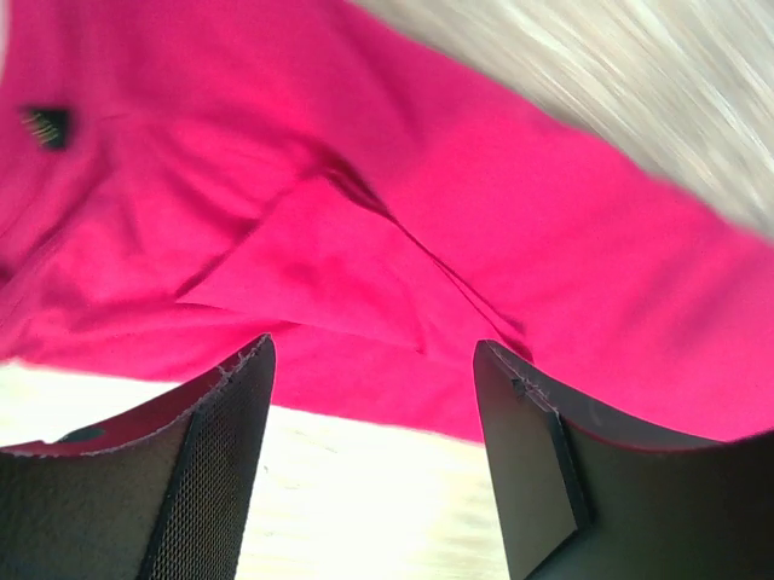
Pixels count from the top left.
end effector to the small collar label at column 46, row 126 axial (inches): 2.8
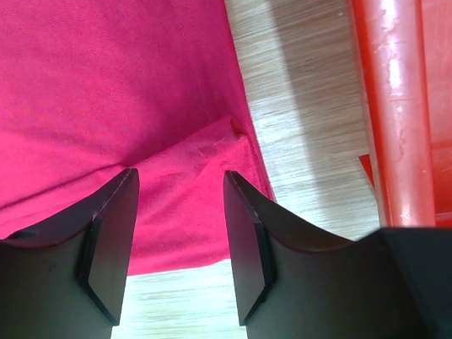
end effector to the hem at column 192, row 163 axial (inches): 0.8
